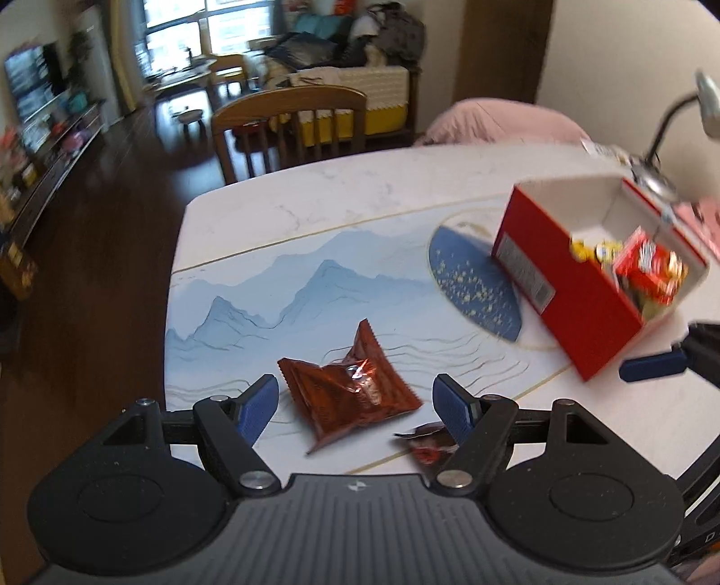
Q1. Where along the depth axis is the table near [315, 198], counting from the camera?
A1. 47.6 cm

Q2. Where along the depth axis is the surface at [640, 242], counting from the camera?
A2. 33.6 cm

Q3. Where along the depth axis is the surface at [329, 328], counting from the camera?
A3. 33.5 cm

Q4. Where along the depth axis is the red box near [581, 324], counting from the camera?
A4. 28.5 cm

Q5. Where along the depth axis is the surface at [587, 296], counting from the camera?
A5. 27.0 cm

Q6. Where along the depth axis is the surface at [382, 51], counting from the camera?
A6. 161.3 cm

